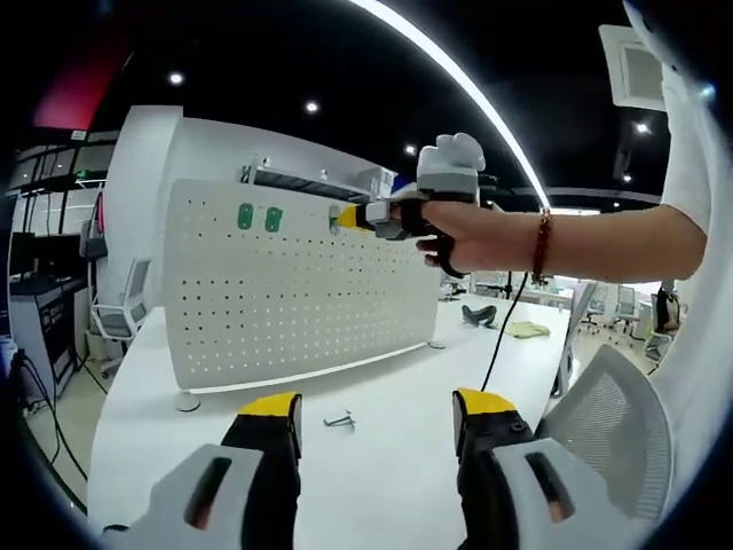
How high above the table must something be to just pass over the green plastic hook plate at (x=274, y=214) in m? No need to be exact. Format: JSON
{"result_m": 0.33}

